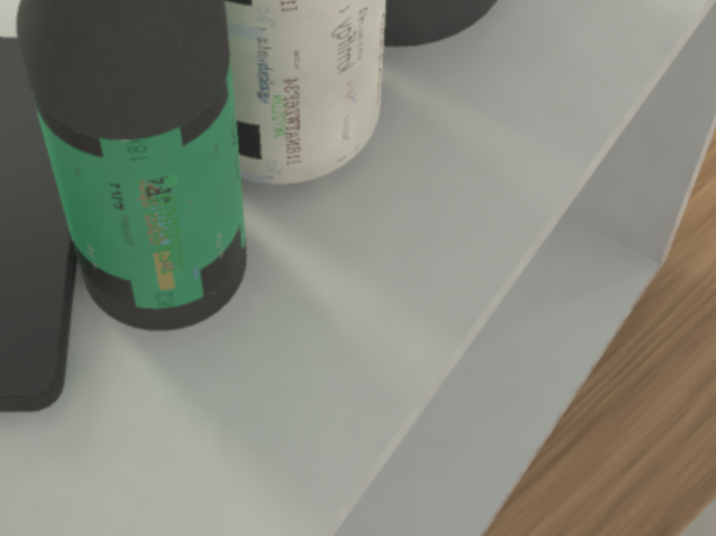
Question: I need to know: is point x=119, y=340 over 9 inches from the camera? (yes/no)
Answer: yes

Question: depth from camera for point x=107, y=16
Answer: approx. 14.4 inches

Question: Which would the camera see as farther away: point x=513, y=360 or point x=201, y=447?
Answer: point x=513, y=360

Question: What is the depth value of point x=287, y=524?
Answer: approx. 17.7 inches

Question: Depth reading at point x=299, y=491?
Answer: approx. 17.9 inches

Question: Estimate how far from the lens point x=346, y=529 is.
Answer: approx. 30.5 inches

